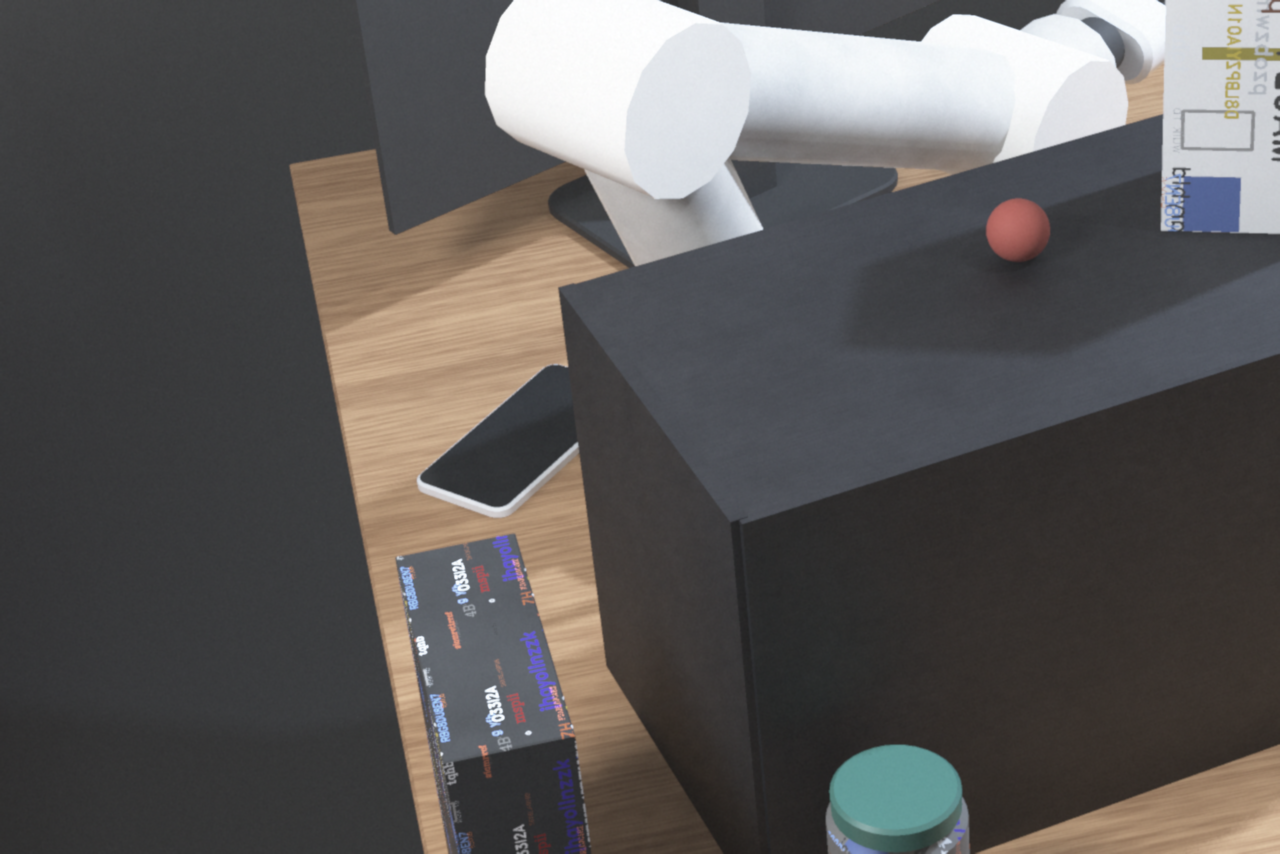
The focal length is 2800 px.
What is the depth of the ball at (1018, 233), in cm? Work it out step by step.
Real size ≈ 3.2 cm
Endpoints: (1018, 199), (1018, 261)
Size in pixels = 261 - 199 = 62 px
Depth = focal length × real size / size in pixels = 2800 × 3.2 / 62 = 144.5 cm
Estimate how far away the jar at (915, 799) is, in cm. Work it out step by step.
Real size ≈ 6.4 cm
Endpoints: (830, 799), (963, 799)
Size in pixels = 963 - 830 = 133 px
Depth = focal length × real size / size in pixels = 2800 × 6.4 / 133 = 134.7 cm
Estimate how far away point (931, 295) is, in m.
1.45
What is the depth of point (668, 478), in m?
1.39
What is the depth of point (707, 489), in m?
1.33
